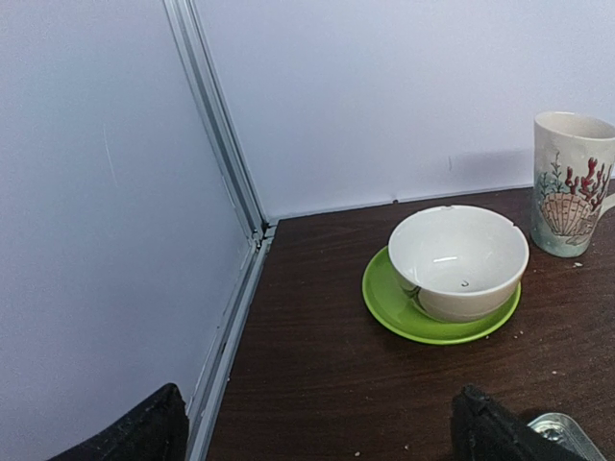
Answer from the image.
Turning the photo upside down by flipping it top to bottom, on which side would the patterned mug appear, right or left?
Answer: right
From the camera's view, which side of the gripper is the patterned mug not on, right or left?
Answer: left
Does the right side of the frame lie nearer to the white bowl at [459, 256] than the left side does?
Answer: yes
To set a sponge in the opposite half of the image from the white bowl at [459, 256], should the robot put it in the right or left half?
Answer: left
